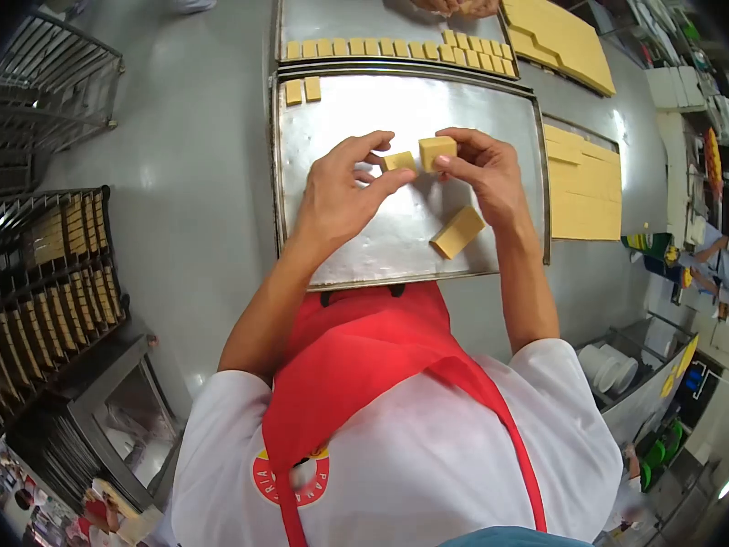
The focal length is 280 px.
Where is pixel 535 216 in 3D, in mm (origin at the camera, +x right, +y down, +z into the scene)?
(299, -102, 420)

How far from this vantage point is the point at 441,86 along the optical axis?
35.1 cm

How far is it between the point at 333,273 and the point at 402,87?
0.972ft

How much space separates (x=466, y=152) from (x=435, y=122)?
0.082 m

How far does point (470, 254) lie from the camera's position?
1.362 feet

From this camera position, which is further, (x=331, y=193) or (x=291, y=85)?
(x=291, y=85)

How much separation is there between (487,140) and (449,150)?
0.156 ft

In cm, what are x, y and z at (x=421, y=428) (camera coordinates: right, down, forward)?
(4.7, 12.7, 20.1)

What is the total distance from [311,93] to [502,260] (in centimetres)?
34.5

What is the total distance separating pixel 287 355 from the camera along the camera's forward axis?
0.303 m

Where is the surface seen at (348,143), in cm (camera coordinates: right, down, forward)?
(-1.6, -13.4, 26.9)

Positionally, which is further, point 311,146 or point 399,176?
point 311,146

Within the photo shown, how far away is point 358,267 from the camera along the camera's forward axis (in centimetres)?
39.7

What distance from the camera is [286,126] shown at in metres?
0.341

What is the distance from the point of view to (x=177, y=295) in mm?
1250

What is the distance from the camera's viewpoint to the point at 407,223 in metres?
0.391

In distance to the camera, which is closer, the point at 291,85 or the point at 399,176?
the point at 399,176

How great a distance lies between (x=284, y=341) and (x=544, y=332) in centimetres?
34.6

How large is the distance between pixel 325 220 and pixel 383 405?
0.179m

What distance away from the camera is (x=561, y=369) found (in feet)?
0.896

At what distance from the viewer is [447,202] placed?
1.275 ft
